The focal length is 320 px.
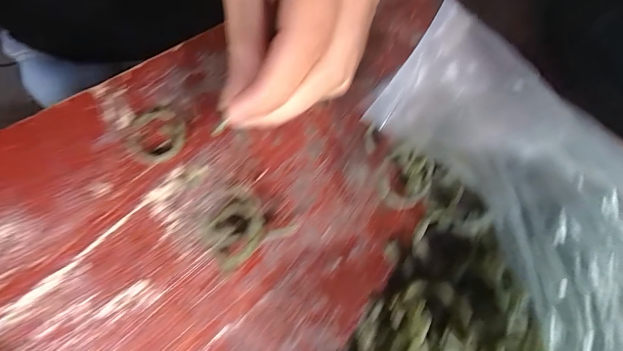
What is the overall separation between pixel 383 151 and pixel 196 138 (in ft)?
0.28

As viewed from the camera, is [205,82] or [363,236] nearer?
[363,236]

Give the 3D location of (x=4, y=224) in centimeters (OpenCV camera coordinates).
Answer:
(-13.1, 2.1, 13.6)

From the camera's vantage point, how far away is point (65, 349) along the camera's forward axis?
12.2 cm

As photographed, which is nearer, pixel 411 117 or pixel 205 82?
pixel 411 117

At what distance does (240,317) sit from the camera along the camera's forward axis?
0.13m

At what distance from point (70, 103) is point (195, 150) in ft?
0.22

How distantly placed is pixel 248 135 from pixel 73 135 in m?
0.08

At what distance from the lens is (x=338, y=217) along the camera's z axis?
0.447 feet

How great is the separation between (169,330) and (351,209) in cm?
8.7

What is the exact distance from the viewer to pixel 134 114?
150 millimetres

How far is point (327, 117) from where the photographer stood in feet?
0.49

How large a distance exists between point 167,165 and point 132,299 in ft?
0.18

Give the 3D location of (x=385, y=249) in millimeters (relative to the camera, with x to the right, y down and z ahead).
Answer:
(30, 30, 130)

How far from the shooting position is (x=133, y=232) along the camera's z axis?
135 millimetres

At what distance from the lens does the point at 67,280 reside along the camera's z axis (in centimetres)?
13.0

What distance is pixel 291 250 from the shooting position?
132 millimetres

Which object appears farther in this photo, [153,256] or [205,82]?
[205,82]

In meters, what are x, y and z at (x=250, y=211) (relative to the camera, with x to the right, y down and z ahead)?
(-0.025, 0.015, 0.132)

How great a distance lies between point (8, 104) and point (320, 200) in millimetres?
1315

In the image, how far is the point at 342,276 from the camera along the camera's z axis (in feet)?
0.42
